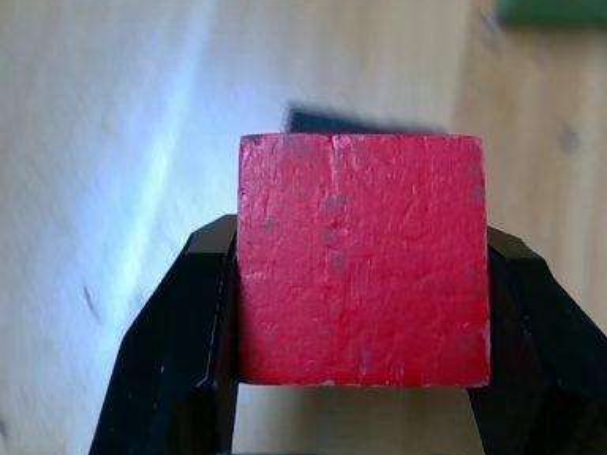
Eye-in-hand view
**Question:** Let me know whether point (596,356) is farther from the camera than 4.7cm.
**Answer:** Yes

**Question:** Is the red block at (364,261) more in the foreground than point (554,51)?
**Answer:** Yes

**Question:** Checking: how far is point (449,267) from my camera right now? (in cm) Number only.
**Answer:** 10.4

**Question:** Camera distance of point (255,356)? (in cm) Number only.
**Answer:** 10.3

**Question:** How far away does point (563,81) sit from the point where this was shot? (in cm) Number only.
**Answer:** 18.8

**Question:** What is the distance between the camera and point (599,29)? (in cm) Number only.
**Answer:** 19.2

